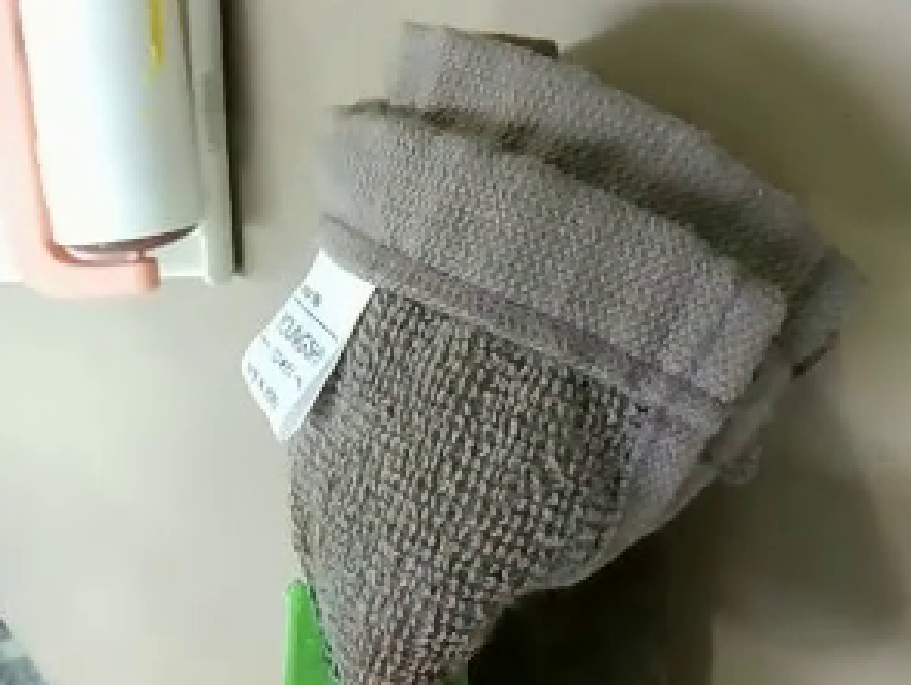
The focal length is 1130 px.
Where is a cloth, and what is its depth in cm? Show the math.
Location: (602, 302)
Edge pixels: (328, 642), (658, 113)
Span in pixels = √((658 − 328)² + (642 − 113)²) = 623 px
Real span ≈ 7.1 cm
Distance = focal length × real span / span in pixels = 1130 × 7.1 / 623 = 12.9 cm
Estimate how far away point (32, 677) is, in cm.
216.7
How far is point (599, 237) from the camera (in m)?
0.118
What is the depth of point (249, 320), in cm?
35.2
